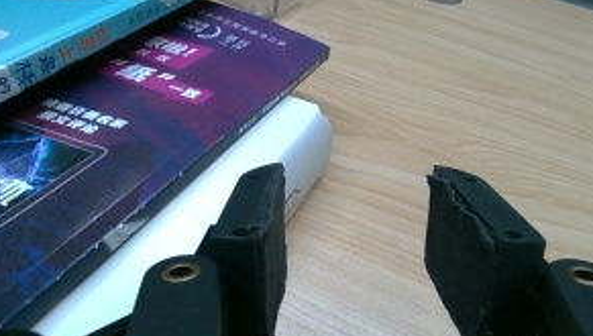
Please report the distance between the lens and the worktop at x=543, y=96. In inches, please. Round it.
~12 in.
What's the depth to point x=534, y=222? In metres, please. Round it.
~0.21 m.
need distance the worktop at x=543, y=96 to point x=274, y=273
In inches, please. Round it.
~11 in.
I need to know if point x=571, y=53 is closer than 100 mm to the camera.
No.
